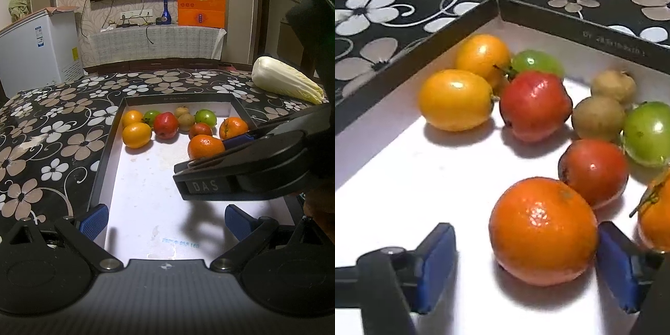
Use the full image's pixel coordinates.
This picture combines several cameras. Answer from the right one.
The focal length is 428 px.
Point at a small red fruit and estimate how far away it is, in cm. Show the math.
Position in the image: (594, 172)
Opposite edges: (569, 146), (622, 192)
Size in the image = √((622 − 569)² + (192 − 146)²) = 70 px
Real size ≈ 3.0 cm
Distance from the camera = focal length × real size / size in the image = 428 × 3.0 / 70 = 18.3 cm
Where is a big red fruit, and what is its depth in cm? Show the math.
Position in the image: (536, 104)
Opposite edges: (506, 123), (564, 86)
Size in the image = √((564 − 506)² + (123 − 86)²) = 69 px
Real size ≈ 3.3 cm
Distance from the camera = focal length × real size / size in the image = 428 × 3.3 / 69 = 20.5 cm
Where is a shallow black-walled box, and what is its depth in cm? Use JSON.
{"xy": [639, 45], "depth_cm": 21.9}
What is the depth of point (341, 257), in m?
0.174
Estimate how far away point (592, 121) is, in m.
0.208
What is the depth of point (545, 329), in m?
0.151
